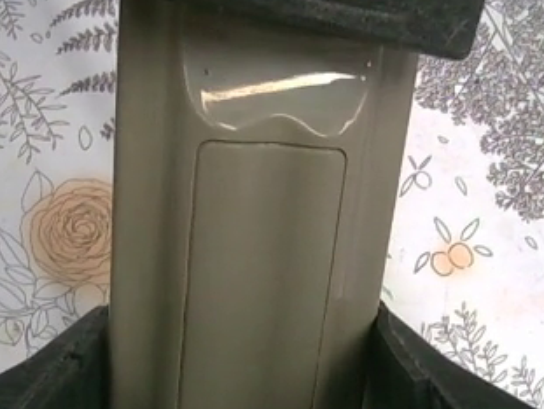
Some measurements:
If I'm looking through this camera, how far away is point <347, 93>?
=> Approx. 11 centimeters.
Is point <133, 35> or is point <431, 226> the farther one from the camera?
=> Point <431, 226>.
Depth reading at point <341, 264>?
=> Approx. 12 centimeters.
